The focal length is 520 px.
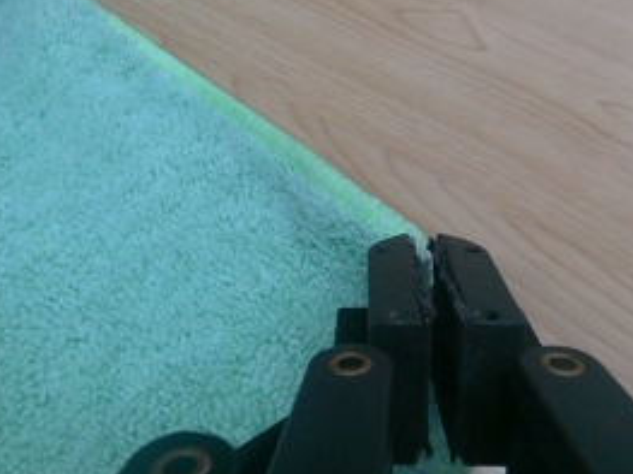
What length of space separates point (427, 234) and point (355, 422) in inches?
2.68

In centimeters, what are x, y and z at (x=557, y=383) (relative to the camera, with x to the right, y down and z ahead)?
(3.1, 1.9, 6.4)

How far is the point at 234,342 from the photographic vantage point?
0.317ft

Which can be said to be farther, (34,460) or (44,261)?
(44,261)

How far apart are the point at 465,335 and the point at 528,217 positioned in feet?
0.206

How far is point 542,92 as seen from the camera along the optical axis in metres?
0.142

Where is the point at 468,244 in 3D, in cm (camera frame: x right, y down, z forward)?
(2.8, 0.1, 9.3)

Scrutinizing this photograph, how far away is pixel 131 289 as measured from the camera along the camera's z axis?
10.5 centimetres

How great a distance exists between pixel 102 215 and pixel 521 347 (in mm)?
91

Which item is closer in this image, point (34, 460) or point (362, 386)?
point (362, 386)

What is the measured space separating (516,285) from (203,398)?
0.071m

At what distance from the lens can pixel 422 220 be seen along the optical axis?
0.414 feet

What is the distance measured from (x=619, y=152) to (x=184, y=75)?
12.2cm

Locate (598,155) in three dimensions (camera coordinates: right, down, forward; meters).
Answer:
(0.074, -0.022, 0.130)

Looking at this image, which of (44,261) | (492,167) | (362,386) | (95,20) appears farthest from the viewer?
(95,20)

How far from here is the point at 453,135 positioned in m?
0.138

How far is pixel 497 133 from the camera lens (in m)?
0.137

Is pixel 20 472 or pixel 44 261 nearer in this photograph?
pixel 20 472

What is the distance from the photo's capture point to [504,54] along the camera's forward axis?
15.1 centimetres

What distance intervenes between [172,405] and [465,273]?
0.180 feet

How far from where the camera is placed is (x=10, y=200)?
125 millimetres

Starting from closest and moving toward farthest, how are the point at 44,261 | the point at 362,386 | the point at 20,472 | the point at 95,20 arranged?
1. the point at 362,386
2. the point at 20,472
3. the point at 44,261
4. the point at 95,20

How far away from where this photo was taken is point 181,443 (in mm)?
62
